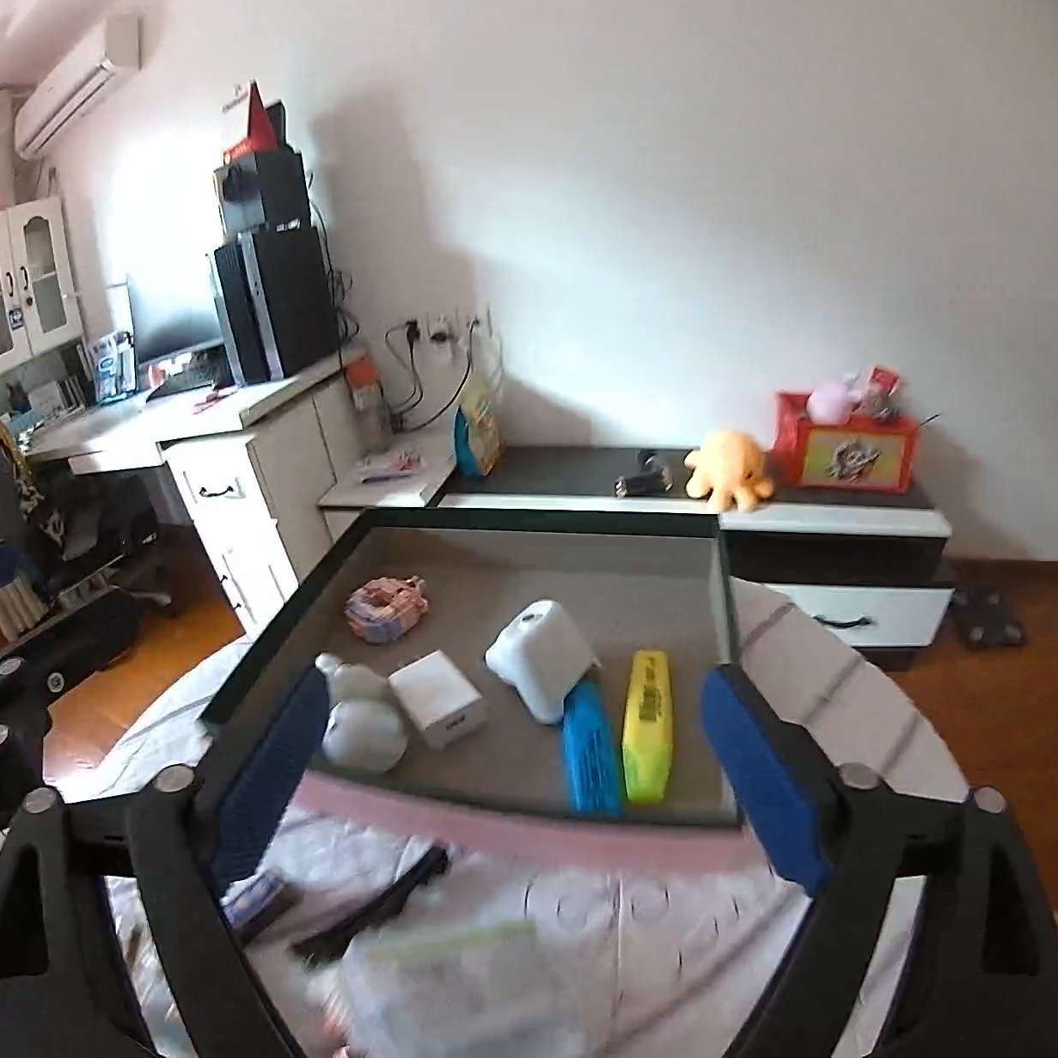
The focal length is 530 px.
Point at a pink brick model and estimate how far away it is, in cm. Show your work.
Position in the image: (388, 610)
Endpoints: (347, 619), (427, 599)
Apparent size = √((427 − 347)² + (619 − 599)²) = 82 px
Physical size ≈ 6.0 cm
Distance = focal length × physical size / apparent size = 530 × 6.0 / 82 = 38.8 cm
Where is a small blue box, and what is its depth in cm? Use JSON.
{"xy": [255, 895], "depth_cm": 19.1}
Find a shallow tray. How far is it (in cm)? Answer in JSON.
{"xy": [724, 594], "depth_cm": 30.7}
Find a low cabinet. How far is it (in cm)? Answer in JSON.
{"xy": [831, 534], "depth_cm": 96.6}
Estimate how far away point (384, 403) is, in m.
1.427
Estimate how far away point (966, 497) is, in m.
1.155
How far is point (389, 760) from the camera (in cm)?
25.6
